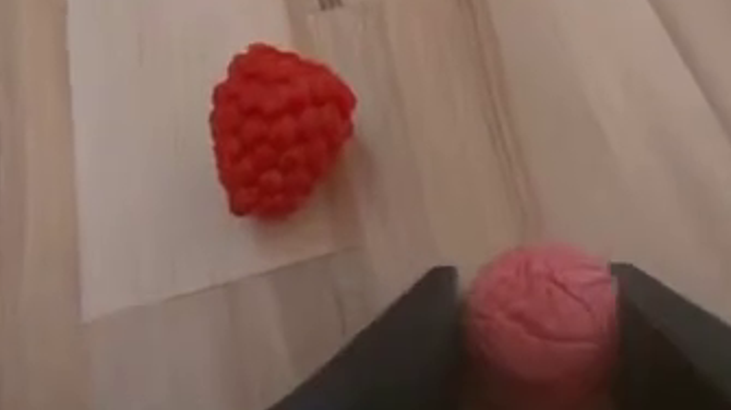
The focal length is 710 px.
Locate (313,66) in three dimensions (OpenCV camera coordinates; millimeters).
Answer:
(-8, -21, 109)

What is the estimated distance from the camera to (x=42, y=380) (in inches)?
4.34

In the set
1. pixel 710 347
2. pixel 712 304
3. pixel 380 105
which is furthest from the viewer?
pixel 380 105

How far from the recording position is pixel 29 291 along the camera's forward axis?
0.383 ft

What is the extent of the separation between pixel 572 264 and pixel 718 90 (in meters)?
0.050

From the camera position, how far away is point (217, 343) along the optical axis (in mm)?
109

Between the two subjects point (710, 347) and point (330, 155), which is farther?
point (330, 155)

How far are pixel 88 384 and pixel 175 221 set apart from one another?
0.027m

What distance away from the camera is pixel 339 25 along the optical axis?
13.1cm

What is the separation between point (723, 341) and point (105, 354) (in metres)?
0.085

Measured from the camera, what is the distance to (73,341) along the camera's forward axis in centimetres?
11.2

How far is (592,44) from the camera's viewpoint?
12.2 centimetres

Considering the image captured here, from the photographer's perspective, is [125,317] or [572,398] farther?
[125,317]

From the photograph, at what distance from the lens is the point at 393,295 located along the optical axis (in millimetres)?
108

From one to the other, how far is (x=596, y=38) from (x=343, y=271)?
0.062 metres

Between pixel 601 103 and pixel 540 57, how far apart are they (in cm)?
1.4

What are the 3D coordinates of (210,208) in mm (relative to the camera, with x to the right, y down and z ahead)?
(-24, 0, 119)

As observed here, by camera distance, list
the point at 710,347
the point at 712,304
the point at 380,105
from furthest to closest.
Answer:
the point at 380,105 > the point at 712,304 > the point at 710,347

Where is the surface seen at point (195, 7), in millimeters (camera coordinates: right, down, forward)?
(-32, -38, 138)

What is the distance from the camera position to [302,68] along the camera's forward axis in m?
0.107

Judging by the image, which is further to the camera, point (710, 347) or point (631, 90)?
point (631, 90)

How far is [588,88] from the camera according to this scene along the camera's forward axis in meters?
0.118
